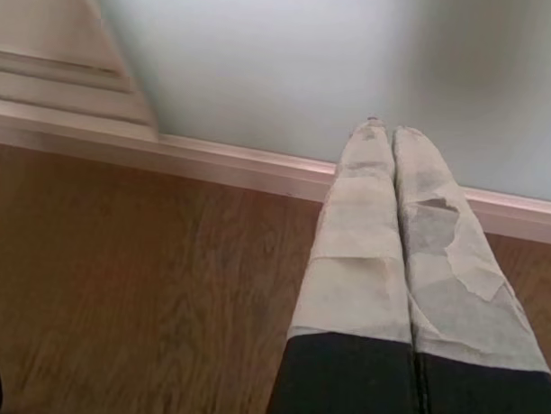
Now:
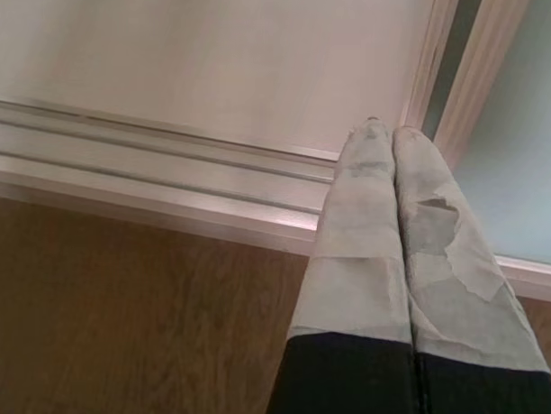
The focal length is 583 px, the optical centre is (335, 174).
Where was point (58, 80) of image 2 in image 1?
[72, 35]
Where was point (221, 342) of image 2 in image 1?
[229, 278]
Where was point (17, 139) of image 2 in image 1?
[34, 88]
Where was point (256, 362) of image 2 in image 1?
[262, 296]
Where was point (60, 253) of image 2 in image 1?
[75, 198]
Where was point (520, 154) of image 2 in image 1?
[510, 73]
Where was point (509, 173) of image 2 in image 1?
[499, 95]
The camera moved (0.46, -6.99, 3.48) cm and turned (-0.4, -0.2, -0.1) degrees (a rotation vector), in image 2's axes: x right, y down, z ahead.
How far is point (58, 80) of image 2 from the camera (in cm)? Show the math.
Same point in image 1: (72, 35)
Lens distortion: small
Corrected for the turn = (72, 35) rotated by (0.4, 0.2, 0.1) degrees = (74, 30)
Parallax in y = 30 - 80 = -50 px
Pixels from centre = 30 - 174 = -144 px
Depth = (focal length * move down - pixels from centre * move ahead) / parallax = (583 * (-6.99) - (-144) * 3.48) / (-50) = (-4075.17 - (-501.12)) / (-50) = -3574.05 / (-50) = 71.5 cm
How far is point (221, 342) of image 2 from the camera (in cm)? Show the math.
Same point in image 1: (229, 278)
Lens distortion: small
Corrected for the turn = (229, 278) rotated by (0.4, 0.2, 0.1) degrees = (231, 274)
Parallax in y = 274 - 342 = -68 px
Pixels from centre = 274 - 174 = 100 px
Depth = (focal length * move down - pixels from centre * move ahead) / parallax = (583 * (-6.99) - 100 * 3.48) / (-68) = (-4075.17 - 348) / (-68) = -4423.17 / (-68) = 65.0 cm
